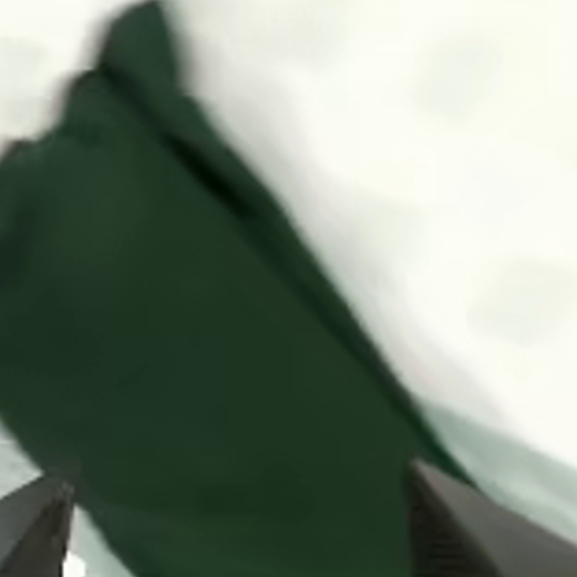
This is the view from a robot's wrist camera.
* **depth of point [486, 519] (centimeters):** 16.0
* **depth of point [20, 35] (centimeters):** 46.4
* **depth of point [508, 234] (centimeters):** 38.3
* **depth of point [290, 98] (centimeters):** 41.4
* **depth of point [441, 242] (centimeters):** 39.3
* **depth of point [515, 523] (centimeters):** 15.8
